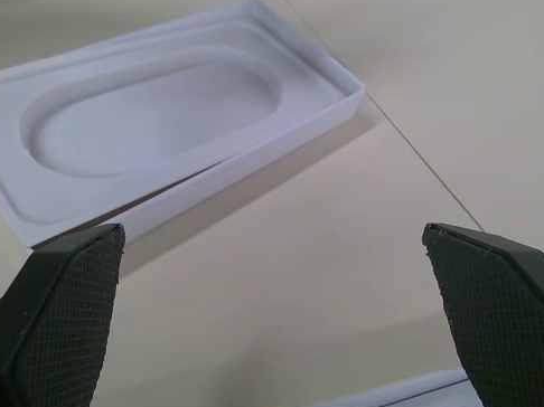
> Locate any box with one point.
(152, 120)
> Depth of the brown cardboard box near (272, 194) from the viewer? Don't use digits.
Brown cardboard box not visible
